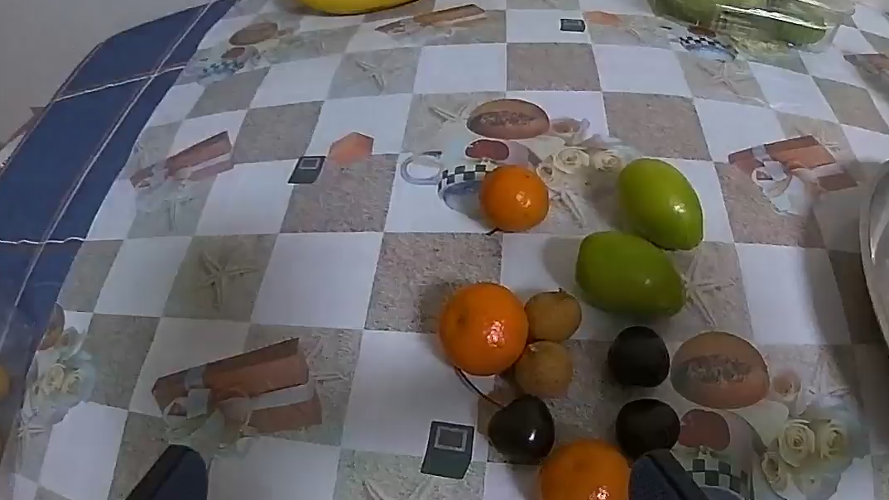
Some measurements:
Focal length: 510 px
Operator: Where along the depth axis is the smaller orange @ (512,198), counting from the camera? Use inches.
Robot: 9.8 in
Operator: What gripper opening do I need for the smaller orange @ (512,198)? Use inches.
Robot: 1.4 in
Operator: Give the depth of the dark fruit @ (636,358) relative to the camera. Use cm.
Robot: 20.5 cm
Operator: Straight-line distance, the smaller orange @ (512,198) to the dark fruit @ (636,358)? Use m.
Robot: 0.101 m
